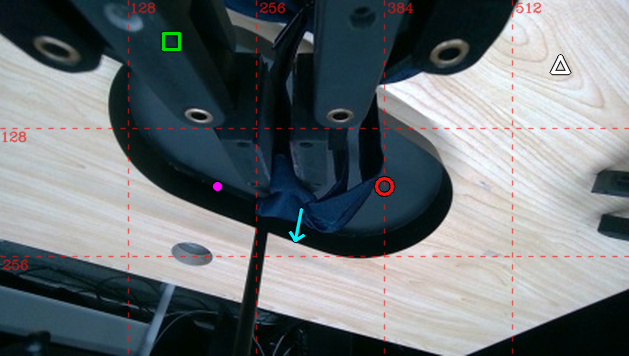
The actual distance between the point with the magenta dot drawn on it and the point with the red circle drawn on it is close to 6.4 inches.
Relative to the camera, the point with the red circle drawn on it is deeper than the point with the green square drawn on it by 10.3 inches.
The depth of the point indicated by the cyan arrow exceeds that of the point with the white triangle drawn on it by 3.4 inches.
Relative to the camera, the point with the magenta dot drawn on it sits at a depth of 12.2 inches.
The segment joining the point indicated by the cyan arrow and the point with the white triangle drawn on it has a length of 10.3 inches.
